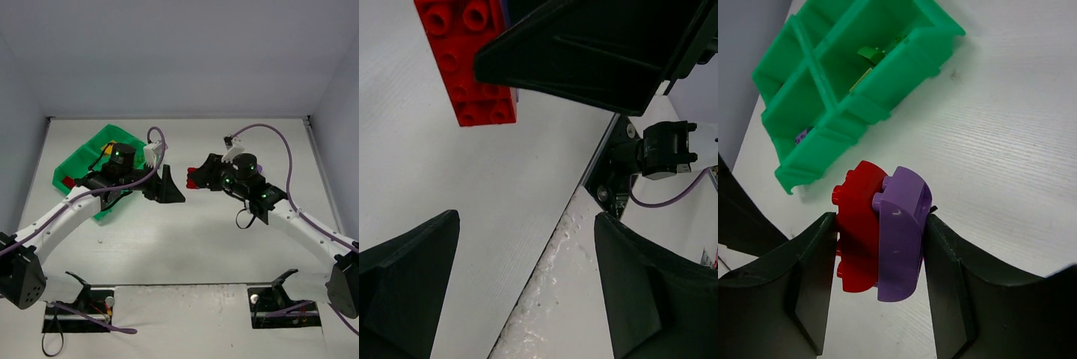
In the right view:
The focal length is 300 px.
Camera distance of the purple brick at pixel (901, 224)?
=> 126 millimetres
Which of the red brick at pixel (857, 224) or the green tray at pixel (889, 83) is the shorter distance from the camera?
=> the red brick
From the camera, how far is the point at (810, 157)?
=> 426 millimetres
